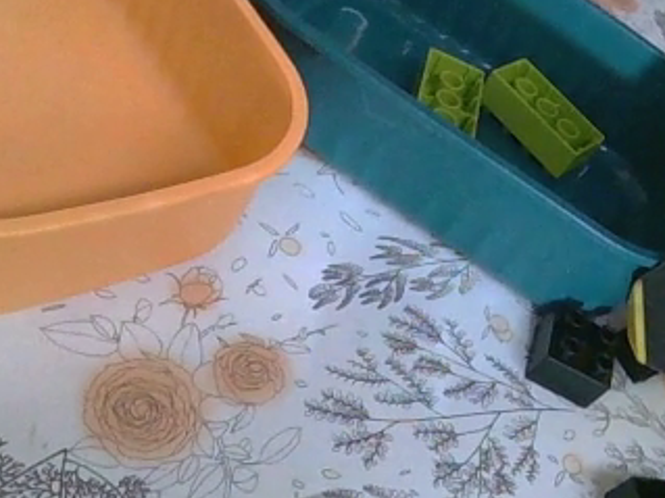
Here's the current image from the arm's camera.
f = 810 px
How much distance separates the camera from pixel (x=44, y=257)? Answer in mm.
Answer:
Approximately 250 millimeters.
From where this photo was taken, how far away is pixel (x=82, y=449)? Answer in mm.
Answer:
Approximately 263 millimeters.
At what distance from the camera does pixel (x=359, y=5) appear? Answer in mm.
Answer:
Approximately 462 millimeters.
